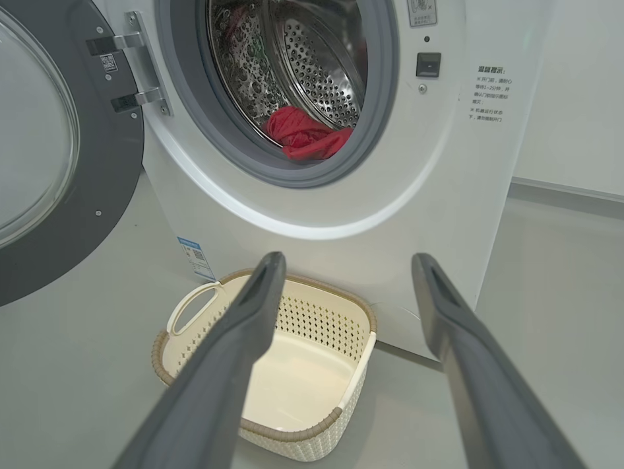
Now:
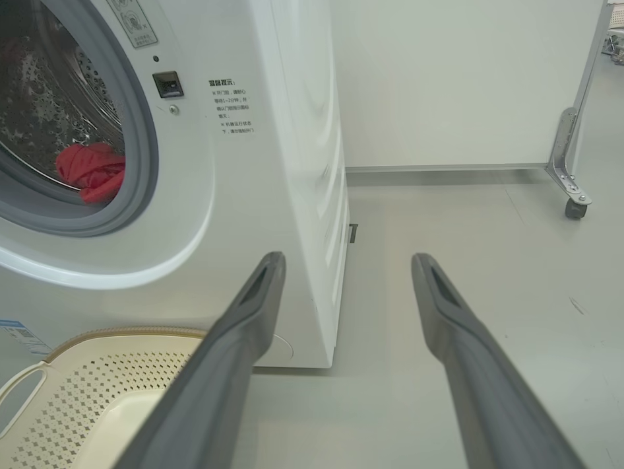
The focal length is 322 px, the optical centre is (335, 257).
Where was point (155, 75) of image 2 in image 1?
[419, 54]
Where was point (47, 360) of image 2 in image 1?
[221, 282]
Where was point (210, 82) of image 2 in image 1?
[480, 67]
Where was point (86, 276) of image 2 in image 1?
[270, 221]
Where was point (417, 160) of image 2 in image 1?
[579, 182]
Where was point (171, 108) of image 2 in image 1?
[420, 87]
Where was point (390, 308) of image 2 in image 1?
[522, 328]
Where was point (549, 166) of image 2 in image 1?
out of view
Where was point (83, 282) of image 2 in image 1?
[268, 225]
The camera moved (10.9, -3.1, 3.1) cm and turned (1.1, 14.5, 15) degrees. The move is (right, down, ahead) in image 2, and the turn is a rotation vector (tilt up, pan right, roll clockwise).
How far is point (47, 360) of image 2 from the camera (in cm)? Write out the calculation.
In image 1: (221, 282)
Lens distortion: too large to triangulate
Depth by eye ≈ 44.1 cm
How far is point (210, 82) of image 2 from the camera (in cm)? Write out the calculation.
In image 1: (480, 67)
Lens distortion: small
Corrected for the turn = (480, 67) rotated by (-1.1, -14.5, -15) degrees = (342, 67)
Parallax in x = 342 - 210 = 132 px
Pixels from centre = 342 - 335 = 7 px
Depth = (focal length × move right - pixels from centre × move ahead) / parallax = (322 × 10.9 - 7 × 3.1) / 132 = (3509.8 - 21.7) / 132 = 3488.1 / 132 = 26.4 cm
